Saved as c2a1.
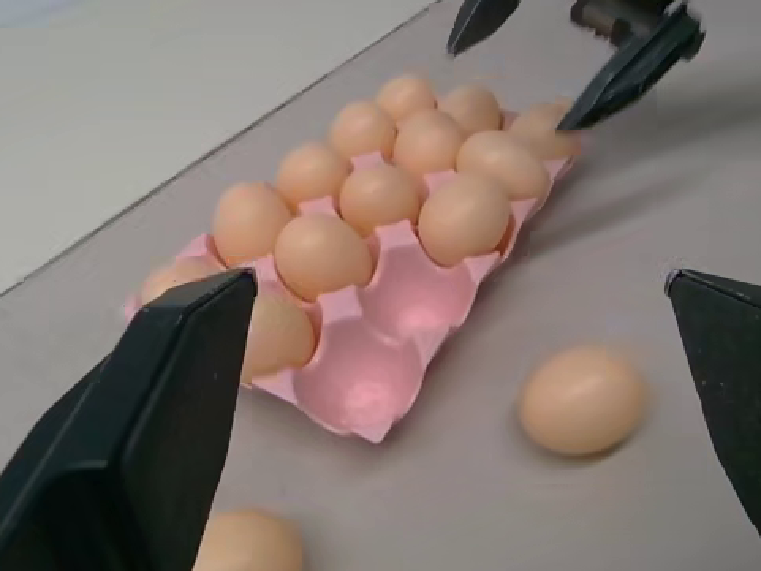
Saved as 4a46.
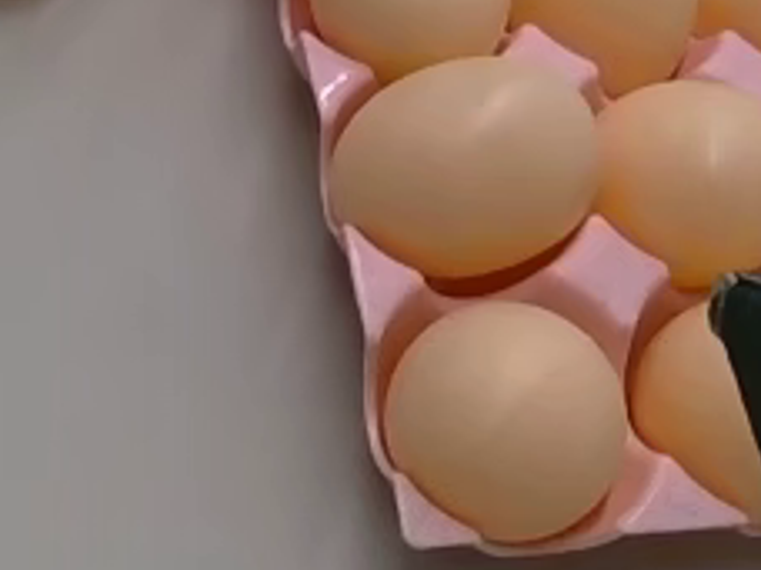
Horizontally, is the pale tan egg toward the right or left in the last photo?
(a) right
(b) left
a

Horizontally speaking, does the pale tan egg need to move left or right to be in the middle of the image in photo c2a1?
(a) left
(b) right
a

